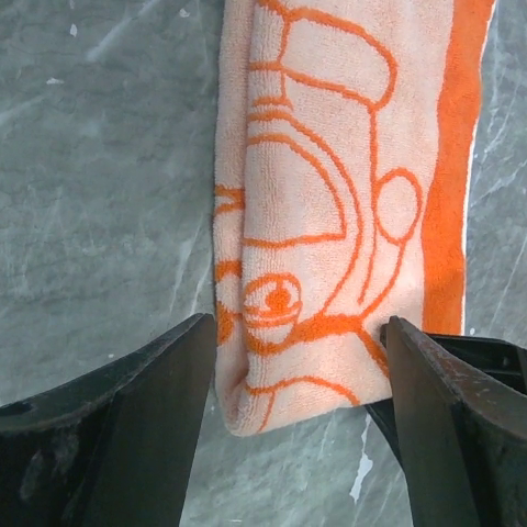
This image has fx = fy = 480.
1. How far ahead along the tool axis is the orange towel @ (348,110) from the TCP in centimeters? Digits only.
13
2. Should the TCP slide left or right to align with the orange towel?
right
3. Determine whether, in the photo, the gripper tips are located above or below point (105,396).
above
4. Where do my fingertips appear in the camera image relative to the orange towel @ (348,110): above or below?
below
